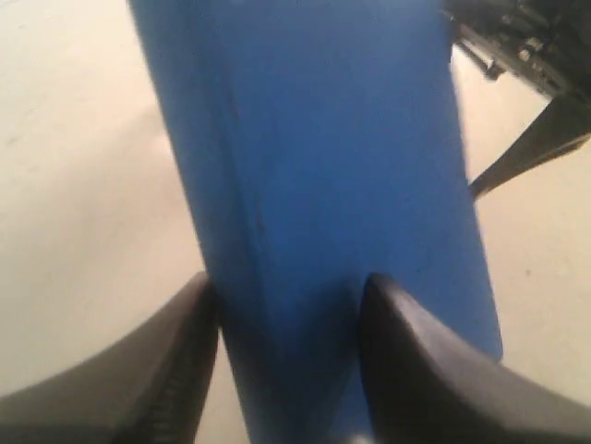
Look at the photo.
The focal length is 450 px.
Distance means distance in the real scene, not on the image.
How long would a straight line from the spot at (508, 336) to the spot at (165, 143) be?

The spot at (508, 336) and the spot at (165, 143) sit about 23.1 centimetres from each other.

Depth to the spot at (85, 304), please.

In camera coordinates, the spot at (85, 304) has a depth of 19.8 centimetres.

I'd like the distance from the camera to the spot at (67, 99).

From where the picture was taken, the spot at (67, 99) is about 31.1 centimetres away.

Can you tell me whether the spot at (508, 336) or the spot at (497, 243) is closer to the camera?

Weighing the spot at (508, 336) against the spot at (497, 243) for camera distance, the nearer is the spot at (508, 336).

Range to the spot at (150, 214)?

The depth of the spot at (150, 214) is 24.7 centimetres.

